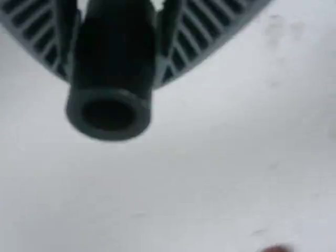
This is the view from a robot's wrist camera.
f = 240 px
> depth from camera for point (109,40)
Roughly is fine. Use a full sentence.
Point (109,40) lies at roughly 6 cm from the camera.
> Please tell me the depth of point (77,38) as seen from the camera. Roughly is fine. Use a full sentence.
Along the camera's viewing axis, point (77,38) is 7 cm out.
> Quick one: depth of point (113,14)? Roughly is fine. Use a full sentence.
From the lens, point (113,14) is about 7 cm away.
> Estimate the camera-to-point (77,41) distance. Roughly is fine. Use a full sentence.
Relative to the camera, point (77,41) sits at a depth of 6 cm.
